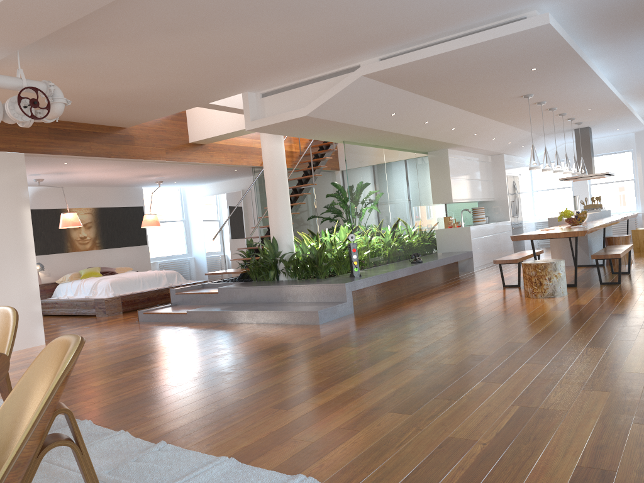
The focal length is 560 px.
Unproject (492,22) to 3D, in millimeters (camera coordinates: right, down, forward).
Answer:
(1521, -1953, 4969)

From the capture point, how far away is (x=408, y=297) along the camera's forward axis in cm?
752

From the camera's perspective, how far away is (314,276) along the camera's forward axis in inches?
328

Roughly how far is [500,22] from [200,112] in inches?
195

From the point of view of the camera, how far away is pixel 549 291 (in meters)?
6.26

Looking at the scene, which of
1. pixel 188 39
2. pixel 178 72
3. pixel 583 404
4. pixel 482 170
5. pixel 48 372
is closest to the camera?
pixel 48 372

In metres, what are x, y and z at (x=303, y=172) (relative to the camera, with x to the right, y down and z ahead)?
(-0.38, -1.40, 11.31)

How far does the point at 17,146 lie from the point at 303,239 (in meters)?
4.80

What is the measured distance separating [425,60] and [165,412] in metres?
3.87

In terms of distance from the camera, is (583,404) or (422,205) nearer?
(583,404)

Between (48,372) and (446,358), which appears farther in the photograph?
(446,358)

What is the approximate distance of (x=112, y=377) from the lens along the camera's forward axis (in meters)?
4.54

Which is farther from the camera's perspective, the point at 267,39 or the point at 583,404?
the point at 267,39

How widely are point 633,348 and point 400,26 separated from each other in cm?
314

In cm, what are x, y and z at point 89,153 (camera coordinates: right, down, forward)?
(-302, -114, 726)

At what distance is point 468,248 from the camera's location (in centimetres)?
1012

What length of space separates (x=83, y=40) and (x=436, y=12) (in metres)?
2.85

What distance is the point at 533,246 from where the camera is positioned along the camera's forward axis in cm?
718

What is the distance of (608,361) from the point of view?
3.55 metres

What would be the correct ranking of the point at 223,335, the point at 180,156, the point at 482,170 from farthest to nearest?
1. the point at 482,170
2. the point at 180,156
3. the point at 223,335

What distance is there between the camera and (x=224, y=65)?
5416mm

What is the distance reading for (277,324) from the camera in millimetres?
6316

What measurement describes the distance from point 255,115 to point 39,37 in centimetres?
279
